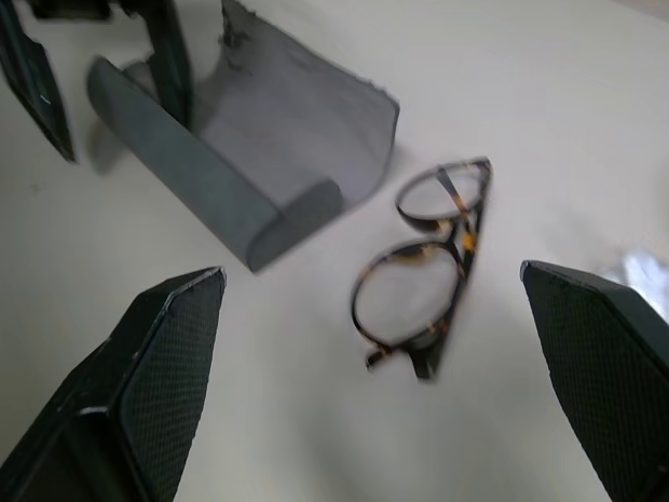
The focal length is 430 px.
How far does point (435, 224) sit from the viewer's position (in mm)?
217

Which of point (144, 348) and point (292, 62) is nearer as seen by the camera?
point (144, 348)

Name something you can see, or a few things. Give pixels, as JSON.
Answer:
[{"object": "glasses", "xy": [425, 281]}]

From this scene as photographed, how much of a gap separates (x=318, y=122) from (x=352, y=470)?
0.176 meters

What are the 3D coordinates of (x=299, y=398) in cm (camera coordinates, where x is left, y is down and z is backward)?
(1.3, 5.5, -15.9)

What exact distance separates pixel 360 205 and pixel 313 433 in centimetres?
11.6

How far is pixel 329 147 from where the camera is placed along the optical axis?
0.795 ft

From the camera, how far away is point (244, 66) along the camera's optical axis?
0.873 feet

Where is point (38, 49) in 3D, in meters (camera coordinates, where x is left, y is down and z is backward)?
(0.134, -0.091, -0.190)

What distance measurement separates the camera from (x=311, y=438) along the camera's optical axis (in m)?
0.150

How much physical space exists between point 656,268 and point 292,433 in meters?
0.157

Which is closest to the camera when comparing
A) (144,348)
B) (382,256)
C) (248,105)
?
(144,348)

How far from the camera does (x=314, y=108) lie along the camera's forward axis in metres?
0.241

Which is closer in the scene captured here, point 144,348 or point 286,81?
point 144,348

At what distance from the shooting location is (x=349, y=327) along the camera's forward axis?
17.9 cm

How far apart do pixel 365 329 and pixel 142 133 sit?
0.144m

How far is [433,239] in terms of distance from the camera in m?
0.212

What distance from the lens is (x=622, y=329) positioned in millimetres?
66
